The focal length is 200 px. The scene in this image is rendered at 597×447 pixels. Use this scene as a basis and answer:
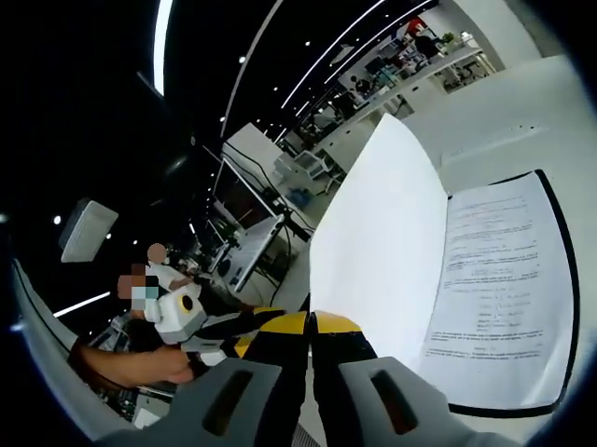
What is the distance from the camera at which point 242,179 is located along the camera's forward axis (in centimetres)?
52.5

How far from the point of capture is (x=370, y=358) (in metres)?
0.060

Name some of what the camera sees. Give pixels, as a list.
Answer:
- lifted page [383, 234]

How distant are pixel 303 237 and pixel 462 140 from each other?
2.112 ft

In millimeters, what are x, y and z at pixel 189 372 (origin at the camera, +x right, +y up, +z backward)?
(-170, -212, -189)

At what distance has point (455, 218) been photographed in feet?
0.765

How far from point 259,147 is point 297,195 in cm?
161.0

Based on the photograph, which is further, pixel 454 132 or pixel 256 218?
pixel 256 218

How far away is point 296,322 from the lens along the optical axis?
92 millimetres

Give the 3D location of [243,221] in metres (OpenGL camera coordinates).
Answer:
(-0.254, 0.026, -0.773)

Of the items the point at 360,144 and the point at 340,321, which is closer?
the point at 340,321

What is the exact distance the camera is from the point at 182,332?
18.9 cm

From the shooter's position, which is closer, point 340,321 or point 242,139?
point 340,321

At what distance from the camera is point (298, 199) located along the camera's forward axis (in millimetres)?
3885

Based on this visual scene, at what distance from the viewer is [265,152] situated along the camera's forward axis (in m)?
4.356

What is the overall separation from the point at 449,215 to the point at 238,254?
690 mm

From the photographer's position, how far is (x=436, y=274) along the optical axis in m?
0.197

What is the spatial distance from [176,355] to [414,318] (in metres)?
0.302
